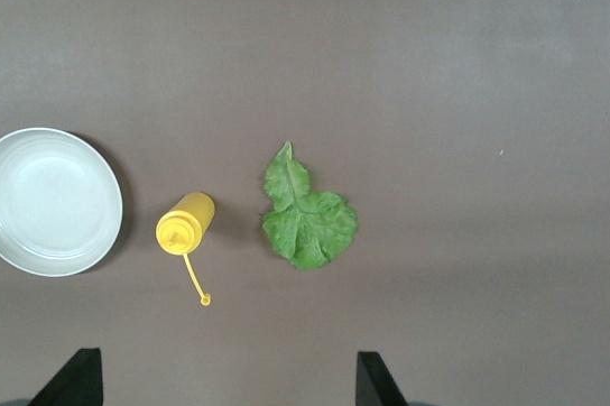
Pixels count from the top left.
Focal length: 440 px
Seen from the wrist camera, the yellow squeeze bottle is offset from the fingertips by 6.5 centimetres left.
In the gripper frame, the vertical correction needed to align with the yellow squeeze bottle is 0.4 centimetres up.
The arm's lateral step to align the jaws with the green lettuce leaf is 7.8 centimetres right.
